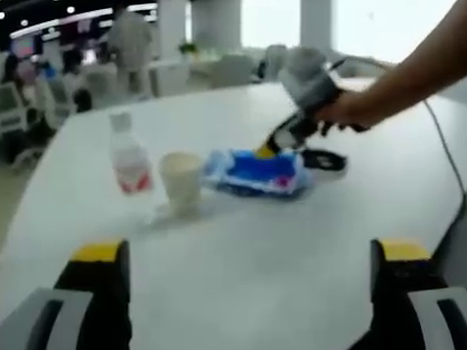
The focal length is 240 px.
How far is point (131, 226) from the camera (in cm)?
32.4
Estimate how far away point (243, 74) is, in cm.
166.1
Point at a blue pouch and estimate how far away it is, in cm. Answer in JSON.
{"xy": [233, 171], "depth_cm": 45.0}
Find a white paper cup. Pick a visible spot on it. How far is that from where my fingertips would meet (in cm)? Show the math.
Where the fingertips would meet: at (241, 236), depth ≈ 12.4 cm
White paper cup: at (181, 167), depth ≈ 33.8 cm
Ahead = object depth − fingertip depth = 33.8 − 12.4 = 21.4 cm
Right of the fingertips ≈ -9.0 cm
Down from the fingertips ≈ -1.8 cm
Straight-line distance = √(ahead² + right² + down²) = √(21.4² + (-9.0)² + (-1.8)²) = 23.3 cm
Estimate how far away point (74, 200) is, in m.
0.365
